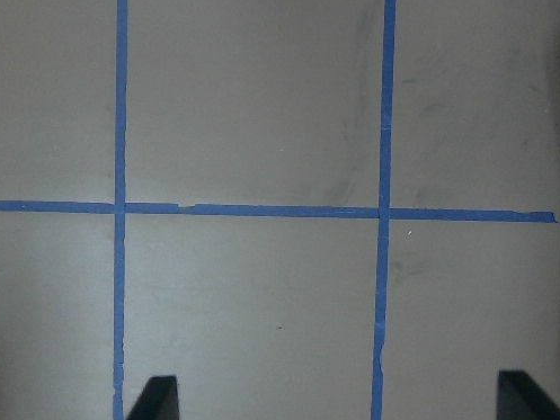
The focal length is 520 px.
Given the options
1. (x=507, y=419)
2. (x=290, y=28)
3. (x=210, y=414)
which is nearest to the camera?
(x=507, y=419)

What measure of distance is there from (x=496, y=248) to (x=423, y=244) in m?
0.066

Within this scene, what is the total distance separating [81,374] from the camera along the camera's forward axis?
51.0 centimetres

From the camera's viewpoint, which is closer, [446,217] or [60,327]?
[446,217]

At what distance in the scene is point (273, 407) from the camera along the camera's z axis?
49.8 cm

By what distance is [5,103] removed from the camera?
492mm

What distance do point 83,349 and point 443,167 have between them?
1.239 ft

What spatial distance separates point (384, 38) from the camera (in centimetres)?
45.9

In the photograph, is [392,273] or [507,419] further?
[392,273]

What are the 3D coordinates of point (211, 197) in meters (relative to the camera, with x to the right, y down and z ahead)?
(-0.063, -0.012, 0.485)

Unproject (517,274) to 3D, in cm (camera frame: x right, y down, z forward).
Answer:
(21.7, 5.9, 46.8)

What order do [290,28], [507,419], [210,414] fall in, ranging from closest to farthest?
[507,419] → [290,28] → [210,414]

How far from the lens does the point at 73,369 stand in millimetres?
510

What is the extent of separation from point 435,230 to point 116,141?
30.5 cm

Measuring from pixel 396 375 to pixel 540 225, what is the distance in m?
0.190

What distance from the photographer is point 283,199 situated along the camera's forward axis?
480 millimetres

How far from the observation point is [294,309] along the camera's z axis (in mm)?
488

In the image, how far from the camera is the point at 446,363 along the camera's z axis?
1.577 feet

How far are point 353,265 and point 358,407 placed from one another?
134mm

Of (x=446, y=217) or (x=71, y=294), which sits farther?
(x=71, y=294)

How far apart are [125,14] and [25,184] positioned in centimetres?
18.4

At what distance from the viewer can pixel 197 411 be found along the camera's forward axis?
50.4 centimetres

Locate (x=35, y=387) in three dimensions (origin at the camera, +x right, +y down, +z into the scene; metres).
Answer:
(-0.234, 0.171, 0.514)
